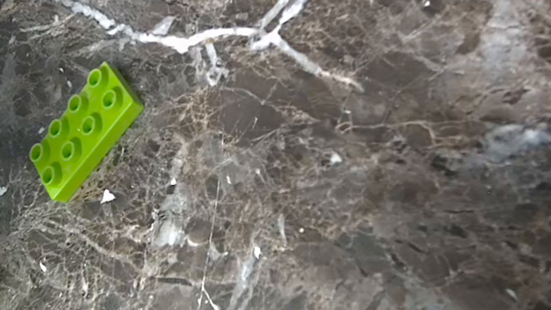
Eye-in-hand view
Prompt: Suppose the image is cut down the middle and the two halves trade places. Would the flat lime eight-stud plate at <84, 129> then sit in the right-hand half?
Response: Yes

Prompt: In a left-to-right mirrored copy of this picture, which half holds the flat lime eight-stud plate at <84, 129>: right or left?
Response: Right

